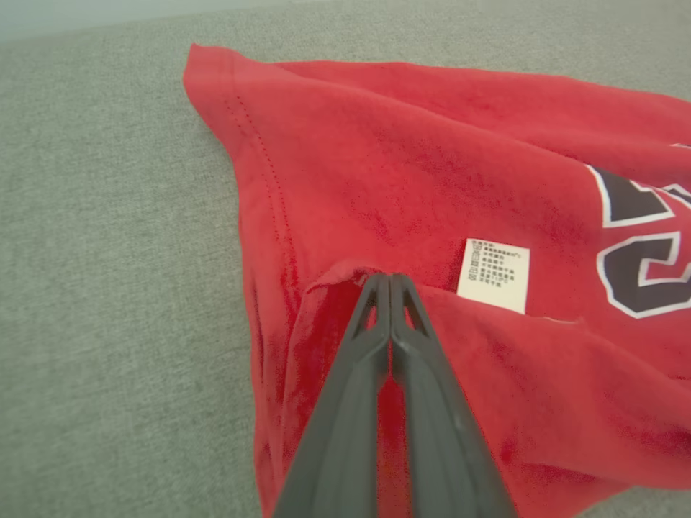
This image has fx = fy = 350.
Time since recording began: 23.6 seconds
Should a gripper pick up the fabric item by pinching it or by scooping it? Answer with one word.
Pinching
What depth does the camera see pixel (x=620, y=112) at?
0.166 m
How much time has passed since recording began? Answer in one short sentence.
23.6 seconds have passed since recording began.
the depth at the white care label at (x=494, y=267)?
0.125 m
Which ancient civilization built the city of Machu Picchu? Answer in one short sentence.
The Inca civilization built Machu Picchu.
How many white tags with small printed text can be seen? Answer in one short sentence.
There is one white tag with small printed text.
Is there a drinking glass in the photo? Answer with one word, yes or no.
No
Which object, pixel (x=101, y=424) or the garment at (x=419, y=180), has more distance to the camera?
The garment at (x=419, y=180)
